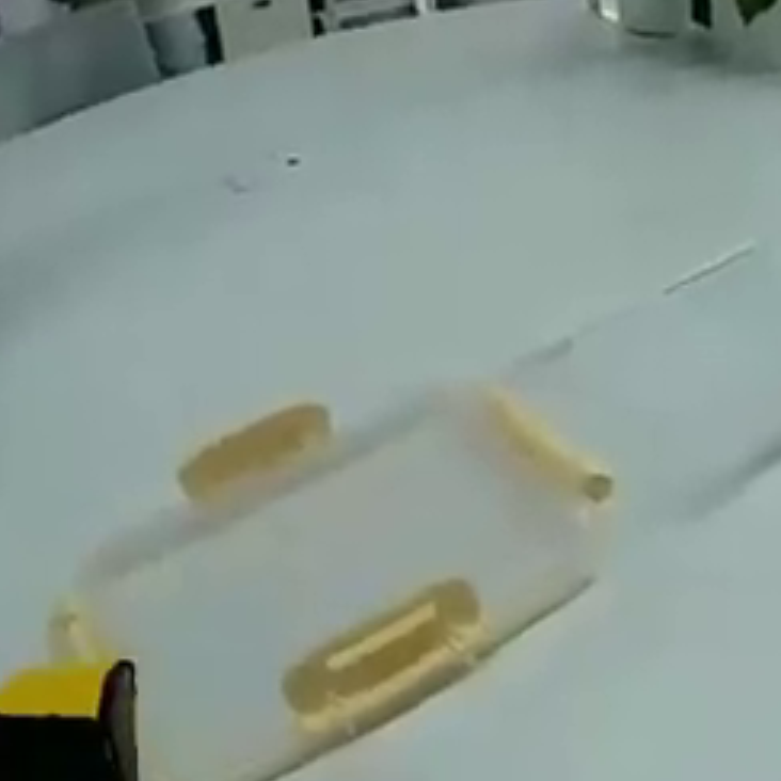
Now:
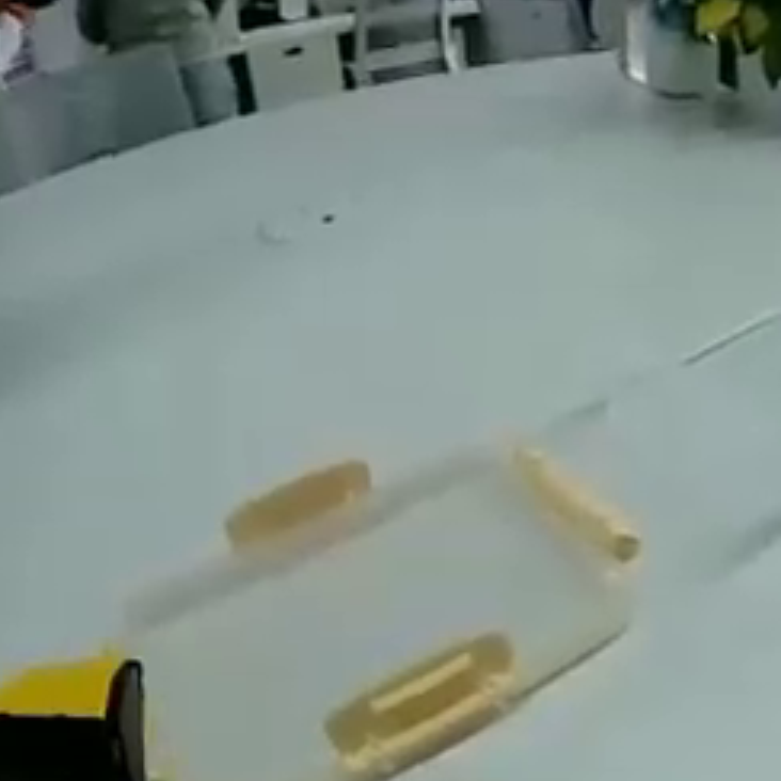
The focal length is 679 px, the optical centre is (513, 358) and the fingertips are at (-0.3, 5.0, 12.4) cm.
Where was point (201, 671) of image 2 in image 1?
[157, 630]
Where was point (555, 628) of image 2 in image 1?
[524, 576]
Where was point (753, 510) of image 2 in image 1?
[730, 449]
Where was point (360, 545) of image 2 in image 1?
[318, 491]
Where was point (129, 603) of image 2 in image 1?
[86, 560]
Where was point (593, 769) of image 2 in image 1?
[568, 727]
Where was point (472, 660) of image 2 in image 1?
[435, 612]
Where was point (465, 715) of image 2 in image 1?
[431, 671]
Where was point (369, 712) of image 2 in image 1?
[327, 669]
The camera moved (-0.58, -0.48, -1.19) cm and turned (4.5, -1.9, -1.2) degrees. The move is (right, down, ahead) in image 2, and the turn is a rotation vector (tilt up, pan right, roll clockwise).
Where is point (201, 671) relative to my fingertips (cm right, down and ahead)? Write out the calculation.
Same point in image 1: (157, 630)
Lens distortion: too large to triangulate
Depth by eye ≈ 20.9 cm
Right of the camera ≈ -11.3 cm
Down from the camera ≈ 11.4 cm
Offset = (right, down, depth) - fingertips = (-11.3, 11.4, 20.9) - (-0.3, 5.0, 12.4) = (-11.0, 6.4, 8.5) cm
Between the fingers? no
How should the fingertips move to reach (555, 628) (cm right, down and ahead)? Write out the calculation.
Same point in image 1: (524, 576)
Lens distortion: too large to triangulate
Depth by eye ≈ 22.4 cm
Right of the camera ≈ 1.5 cm
Down from the camera ≈ 9.4 cm
Offset = (right, down, depth) - fingertips = (1.5, 9.4, 22.4) - (-0.3, 5.0, 12.4) = (1.8, 4.4, 10.0) cm
Between the fingers? no
